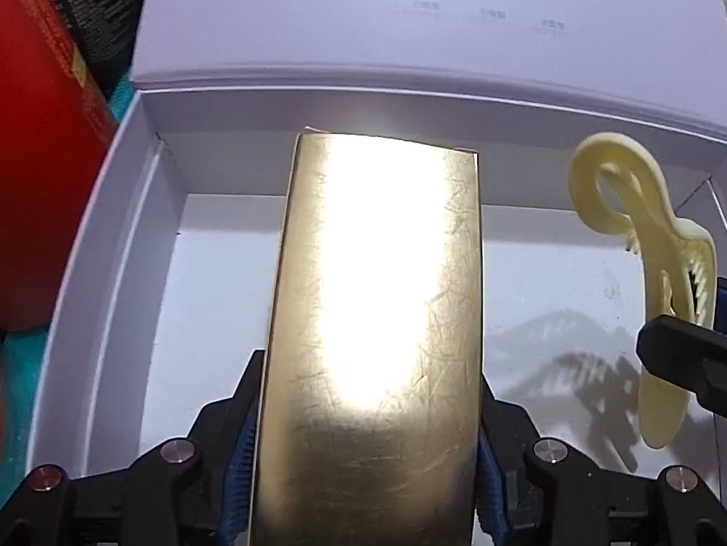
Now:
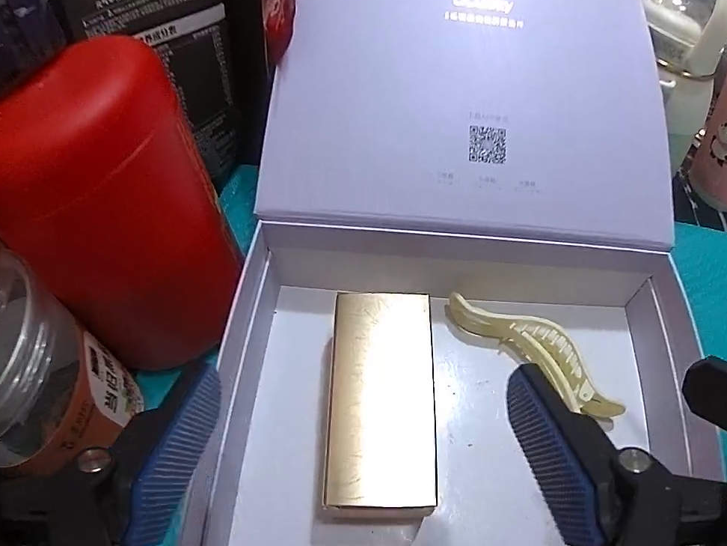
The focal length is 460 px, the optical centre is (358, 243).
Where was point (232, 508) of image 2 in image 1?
hidden
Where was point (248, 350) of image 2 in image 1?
[126, 294]
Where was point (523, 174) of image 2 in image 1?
[546, 10]
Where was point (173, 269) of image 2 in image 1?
[1, 174]
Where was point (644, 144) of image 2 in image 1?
out of view
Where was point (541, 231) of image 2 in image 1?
[577, 95]
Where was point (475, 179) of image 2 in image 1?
[473, 11]
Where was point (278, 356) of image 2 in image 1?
[184, 297]
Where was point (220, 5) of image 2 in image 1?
out of view
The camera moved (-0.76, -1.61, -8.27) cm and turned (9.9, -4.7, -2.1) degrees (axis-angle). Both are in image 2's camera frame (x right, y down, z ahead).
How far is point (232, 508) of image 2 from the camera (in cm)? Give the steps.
In image 1: hidden, so can't triangulate
Depth: about 18.0 cm
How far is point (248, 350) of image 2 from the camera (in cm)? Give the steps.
In image 1: (126, 294)
Lens distortion: too large to triangulate
Depth: about 20.6 cm
